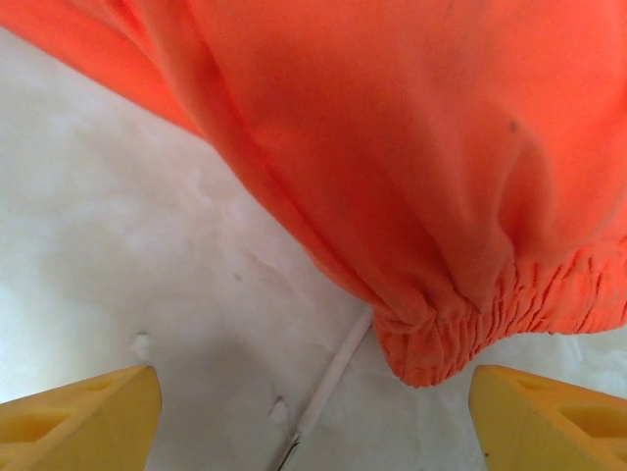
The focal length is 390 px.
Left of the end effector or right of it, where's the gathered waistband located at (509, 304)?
right
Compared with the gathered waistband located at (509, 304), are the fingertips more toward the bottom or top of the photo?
bottom
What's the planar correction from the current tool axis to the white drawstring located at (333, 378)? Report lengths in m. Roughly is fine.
0.01 meters right; 0.03 meters down
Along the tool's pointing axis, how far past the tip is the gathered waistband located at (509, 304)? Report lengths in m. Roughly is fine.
0.05 meters
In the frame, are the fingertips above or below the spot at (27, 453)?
above
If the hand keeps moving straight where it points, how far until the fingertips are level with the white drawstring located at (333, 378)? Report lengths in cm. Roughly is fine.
4 centimeters
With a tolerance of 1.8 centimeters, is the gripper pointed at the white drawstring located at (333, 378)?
no
